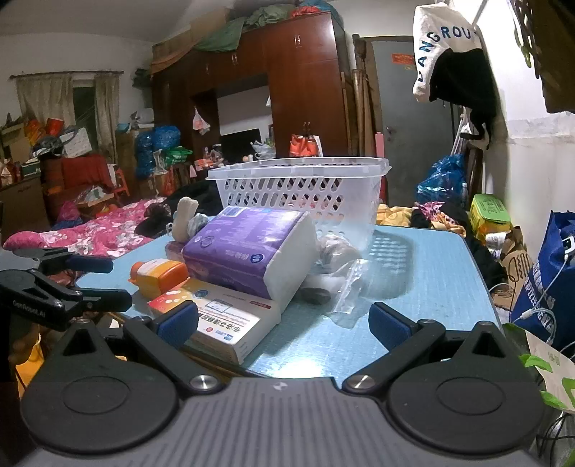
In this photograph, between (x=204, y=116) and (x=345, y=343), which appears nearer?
(x=345, y=343)

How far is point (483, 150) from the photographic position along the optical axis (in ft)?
3.945

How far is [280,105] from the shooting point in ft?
8.436

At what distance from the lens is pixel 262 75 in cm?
259.4

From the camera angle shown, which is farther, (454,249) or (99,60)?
(99,60)

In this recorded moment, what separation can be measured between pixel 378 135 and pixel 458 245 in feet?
8.434

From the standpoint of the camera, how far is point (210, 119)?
10.933 feet

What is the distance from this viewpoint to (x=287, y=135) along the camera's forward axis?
266.4 centimetres

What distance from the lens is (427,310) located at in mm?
244

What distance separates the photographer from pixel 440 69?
3.107 feet

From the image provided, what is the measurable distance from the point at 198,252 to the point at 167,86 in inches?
150.95

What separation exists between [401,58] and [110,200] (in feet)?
11.886

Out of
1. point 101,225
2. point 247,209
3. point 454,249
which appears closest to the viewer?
point 247,209

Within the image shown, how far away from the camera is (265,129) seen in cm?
324.1

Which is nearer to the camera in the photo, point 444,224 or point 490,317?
point 490,317

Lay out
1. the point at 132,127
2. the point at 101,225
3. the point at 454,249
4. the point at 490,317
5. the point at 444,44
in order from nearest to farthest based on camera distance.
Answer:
the point at 490,317 < the point at 454,249 < the point at 444,44 < the point at 101,225 < the point at 132,127

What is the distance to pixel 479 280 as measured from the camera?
278 millimetres

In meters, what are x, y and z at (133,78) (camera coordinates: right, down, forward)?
(-2.372, -2.507, 3.140)

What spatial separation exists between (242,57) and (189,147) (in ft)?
4.461

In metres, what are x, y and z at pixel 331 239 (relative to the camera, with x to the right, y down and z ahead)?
(0.059, 0.001, 0.335)

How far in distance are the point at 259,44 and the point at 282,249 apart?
3.023 metres

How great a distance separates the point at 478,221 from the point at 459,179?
0.570 meters

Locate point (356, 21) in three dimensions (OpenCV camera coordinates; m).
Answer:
(0.845, -2.570, 2.299)
